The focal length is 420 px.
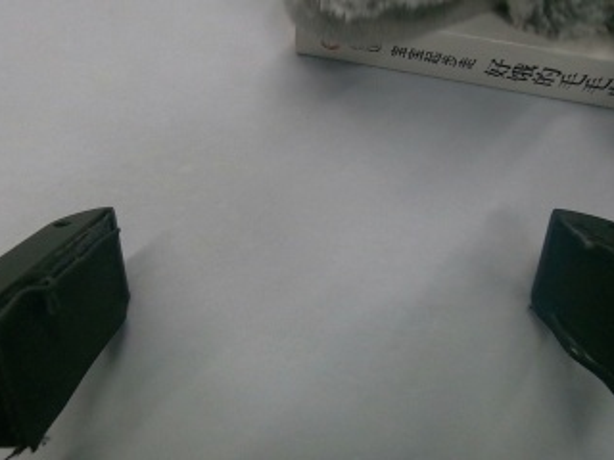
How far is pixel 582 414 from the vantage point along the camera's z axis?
90 mm

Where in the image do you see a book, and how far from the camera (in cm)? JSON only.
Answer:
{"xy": [511, 64], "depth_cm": 11.9}

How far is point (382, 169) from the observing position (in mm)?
113

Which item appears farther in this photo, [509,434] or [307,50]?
[307,50]

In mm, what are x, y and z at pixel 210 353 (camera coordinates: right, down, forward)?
(-22, 28, 93)

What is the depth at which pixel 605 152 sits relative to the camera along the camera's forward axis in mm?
118

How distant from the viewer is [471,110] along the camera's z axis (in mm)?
122

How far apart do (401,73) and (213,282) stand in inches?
3.30

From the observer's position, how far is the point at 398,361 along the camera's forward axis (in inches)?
3.68

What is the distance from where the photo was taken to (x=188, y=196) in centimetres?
10.8

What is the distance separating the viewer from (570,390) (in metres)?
0.092

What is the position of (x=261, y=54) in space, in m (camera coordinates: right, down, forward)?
(-0.014, -0.054, 0.128)

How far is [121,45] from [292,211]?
0.078 m

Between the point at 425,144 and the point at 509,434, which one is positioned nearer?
the point at 509,434

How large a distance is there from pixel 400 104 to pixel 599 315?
0.250ft

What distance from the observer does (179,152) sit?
0.113 meters

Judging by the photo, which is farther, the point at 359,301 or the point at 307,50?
the point at 307,50
